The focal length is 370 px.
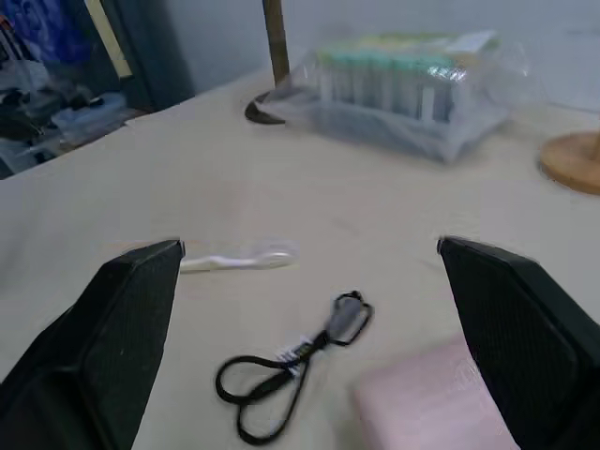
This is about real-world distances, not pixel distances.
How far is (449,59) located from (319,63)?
0.606 ft

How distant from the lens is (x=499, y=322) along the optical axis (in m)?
0.075

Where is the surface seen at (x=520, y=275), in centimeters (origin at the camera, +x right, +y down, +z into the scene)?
(4.3, 0.9, 6.9)

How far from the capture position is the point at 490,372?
77 millimetres

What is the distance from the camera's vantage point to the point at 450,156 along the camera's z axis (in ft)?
1.427

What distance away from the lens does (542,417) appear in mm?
63

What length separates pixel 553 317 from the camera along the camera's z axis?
62 mm

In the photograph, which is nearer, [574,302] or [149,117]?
[574,302]

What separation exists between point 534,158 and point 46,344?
0.493m

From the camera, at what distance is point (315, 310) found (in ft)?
0.920

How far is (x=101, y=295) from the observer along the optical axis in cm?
6.7

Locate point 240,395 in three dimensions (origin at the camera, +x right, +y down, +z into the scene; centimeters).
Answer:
(-3.4, 10.8, 23.3)

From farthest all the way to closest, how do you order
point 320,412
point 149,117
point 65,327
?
point 149,117 > point 320,412 > point 65,327

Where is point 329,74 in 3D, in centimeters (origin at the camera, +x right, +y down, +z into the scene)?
(5.1, -21.8, 53.2)

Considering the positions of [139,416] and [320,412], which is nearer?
[139,416]

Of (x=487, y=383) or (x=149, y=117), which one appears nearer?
(x=487, y=383)

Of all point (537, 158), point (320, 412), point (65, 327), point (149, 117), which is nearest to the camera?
point (65, 327)

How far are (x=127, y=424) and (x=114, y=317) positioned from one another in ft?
0.071

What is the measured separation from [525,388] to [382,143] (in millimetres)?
467

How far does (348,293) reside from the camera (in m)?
0.286

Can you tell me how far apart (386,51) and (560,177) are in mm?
265

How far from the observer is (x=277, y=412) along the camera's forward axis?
22.1 centimetres
